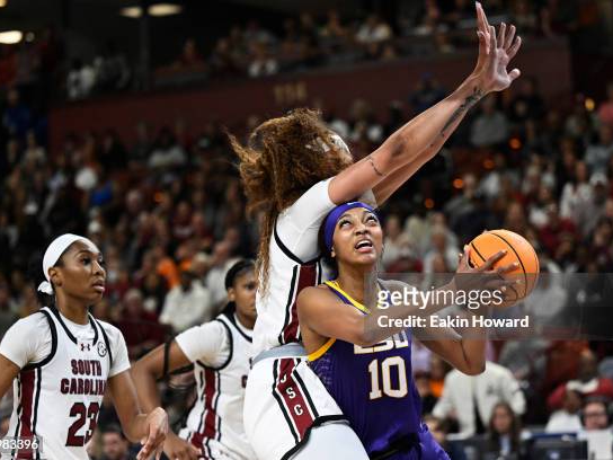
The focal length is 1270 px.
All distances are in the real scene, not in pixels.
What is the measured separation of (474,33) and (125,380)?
40.9ft

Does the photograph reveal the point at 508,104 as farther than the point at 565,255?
Yes

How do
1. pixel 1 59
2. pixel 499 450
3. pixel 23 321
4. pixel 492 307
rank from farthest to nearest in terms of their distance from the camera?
pixel 1 59, pixel 499 450, pixel 23 321, pixel 492 307

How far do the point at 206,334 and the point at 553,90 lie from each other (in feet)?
37.7

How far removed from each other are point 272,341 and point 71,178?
1544 cm

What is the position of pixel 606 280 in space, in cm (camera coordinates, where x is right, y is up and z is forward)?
(138, -23, 581)

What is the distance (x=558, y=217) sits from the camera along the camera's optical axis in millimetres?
13752

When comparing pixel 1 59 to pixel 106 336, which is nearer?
pixel 106 336

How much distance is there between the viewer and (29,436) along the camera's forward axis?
19.7 feet

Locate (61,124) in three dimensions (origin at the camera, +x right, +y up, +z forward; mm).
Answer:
(-4317, 1856, 22313)

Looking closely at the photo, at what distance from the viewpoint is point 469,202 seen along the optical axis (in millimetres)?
14827

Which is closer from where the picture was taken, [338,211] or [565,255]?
[338,211]

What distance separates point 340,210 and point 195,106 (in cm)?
1645

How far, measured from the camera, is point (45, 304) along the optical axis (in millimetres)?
6476

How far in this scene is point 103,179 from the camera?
1972 cm

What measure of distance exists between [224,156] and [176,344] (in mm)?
11393

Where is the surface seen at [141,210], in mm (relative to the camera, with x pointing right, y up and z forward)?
(-2405, 287, 18460)

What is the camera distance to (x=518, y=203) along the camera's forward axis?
1376 cm

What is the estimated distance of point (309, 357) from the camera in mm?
4984

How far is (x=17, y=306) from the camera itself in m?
16.9

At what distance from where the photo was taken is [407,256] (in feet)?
45.0

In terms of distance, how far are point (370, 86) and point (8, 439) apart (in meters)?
13.8

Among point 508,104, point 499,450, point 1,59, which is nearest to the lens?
point 499,450
